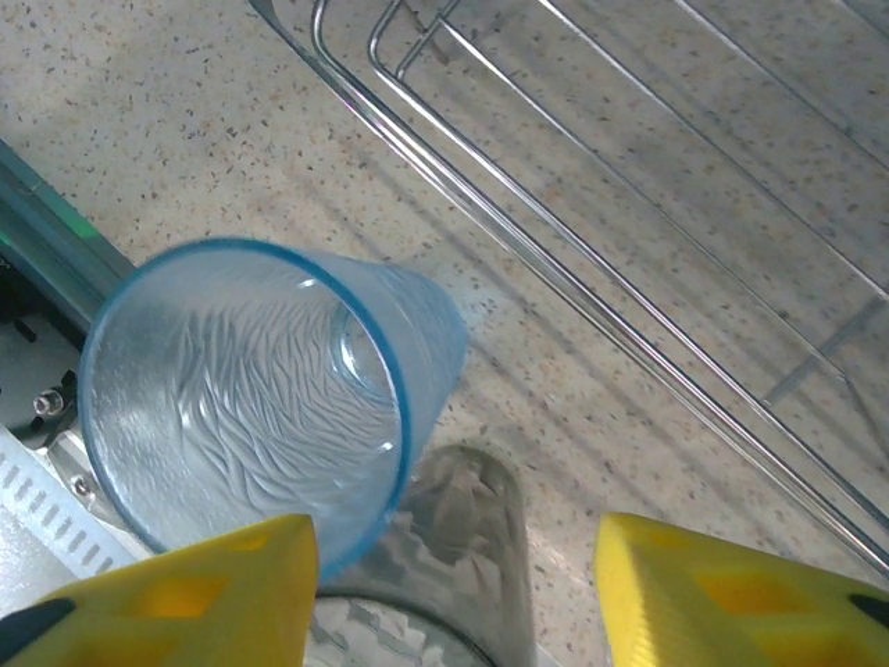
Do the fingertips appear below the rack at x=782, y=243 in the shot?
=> Yep
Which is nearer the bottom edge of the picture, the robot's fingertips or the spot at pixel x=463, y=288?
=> The robot's fingertips
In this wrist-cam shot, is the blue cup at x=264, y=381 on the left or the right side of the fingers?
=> left
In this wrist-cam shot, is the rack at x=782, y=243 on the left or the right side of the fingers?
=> right
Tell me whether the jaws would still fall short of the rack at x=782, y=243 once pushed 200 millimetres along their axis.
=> Nope
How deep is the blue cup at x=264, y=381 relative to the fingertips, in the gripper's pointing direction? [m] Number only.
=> 0.10
